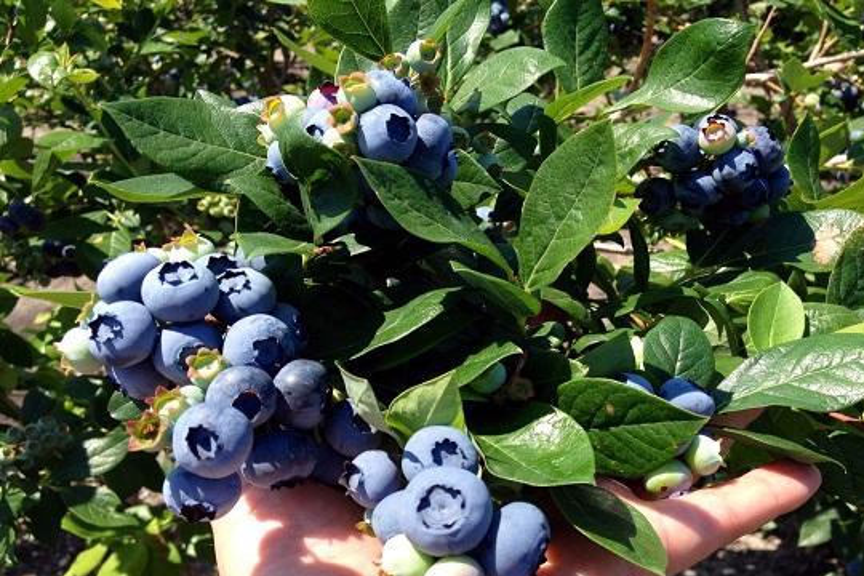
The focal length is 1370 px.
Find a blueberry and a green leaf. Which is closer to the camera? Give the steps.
Blueberry: at (445, 511), depth: about 26.7 cm
Green leaf: at (815, 373), depth: about 30.3 cm
Depths: 26.7 < 30.3
Closer to the camera: blueberry
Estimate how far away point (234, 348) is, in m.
0.286
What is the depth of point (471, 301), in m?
0.301
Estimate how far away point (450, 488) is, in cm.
26.8
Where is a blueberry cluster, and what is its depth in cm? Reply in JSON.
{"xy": [437, 516], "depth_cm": 26.7}
